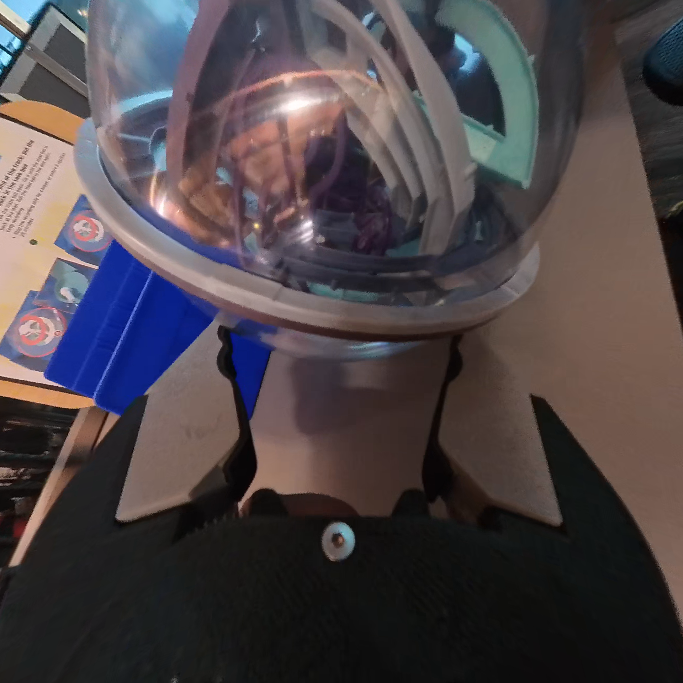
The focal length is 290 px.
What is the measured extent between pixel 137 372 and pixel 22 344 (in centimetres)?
26.7

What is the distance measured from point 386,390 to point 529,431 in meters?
0.09

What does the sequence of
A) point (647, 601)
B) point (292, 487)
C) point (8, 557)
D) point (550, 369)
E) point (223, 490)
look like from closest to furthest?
1. point (647, 601)
2. point (223, 490)
3. point (550, 369)
4. point (292, 487)
5. point (8, 557)

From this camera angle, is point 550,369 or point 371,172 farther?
point 550,369

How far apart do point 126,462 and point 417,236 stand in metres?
0.09

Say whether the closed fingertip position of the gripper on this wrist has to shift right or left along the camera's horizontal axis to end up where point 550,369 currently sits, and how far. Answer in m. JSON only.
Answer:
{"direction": "right", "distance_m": 0.087}

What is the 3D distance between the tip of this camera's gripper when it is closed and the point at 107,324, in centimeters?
29.3

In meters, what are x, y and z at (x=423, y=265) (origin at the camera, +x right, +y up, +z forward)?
(0.020, 0.019, 0.070)

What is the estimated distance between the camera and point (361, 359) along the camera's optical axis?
0.18 m

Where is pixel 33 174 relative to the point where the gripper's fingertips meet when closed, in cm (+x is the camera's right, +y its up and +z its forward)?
(-35.7, 17.9, 18.1)

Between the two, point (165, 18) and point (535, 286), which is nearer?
point (165, 18)

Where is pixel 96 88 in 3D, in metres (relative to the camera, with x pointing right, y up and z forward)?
(-0.062, 0.064, 0.072)

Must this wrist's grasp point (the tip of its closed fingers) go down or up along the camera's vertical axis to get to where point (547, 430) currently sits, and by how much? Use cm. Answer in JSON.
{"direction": "down", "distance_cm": 3.8}

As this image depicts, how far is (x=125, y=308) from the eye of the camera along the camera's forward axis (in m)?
0.32

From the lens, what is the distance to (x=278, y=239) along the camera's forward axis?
0.07 metres

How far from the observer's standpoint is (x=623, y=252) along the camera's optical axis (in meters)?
0.12

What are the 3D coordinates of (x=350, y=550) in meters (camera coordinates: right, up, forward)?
(0.002, -0.036, 0.049)

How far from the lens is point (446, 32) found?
60mm

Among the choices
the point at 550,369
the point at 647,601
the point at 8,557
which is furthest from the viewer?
the point at 8,557

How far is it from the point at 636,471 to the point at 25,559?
0.523 feet

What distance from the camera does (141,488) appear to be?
6.2 centimetres

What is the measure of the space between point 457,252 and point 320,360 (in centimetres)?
14.0

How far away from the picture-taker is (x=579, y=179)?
13.9 centimetres

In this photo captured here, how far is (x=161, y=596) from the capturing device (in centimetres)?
4.4

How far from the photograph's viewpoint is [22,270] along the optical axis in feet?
1.03

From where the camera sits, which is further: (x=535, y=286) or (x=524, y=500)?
(x=535, y=286)

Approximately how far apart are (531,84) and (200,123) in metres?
0.08
